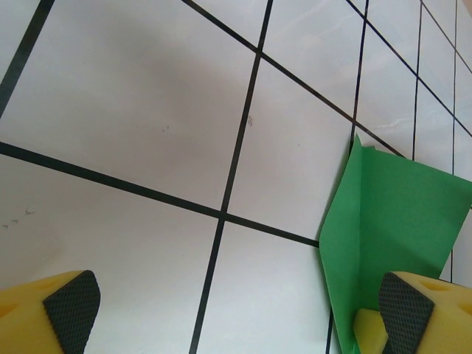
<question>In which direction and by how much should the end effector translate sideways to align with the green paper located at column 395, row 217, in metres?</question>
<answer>0.114 metres right to line up with the green paper located at column 395, row 217.</answer>
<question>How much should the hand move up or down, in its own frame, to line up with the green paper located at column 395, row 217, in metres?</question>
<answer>The gripper's vertical error to the green paper located at column 395, row 217, expressed in its own frame, is 0.045 metres down.</answer>
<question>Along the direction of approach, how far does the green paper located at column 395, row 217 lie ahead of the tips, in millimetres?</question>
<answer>Something like 106 millimetres.</answer>
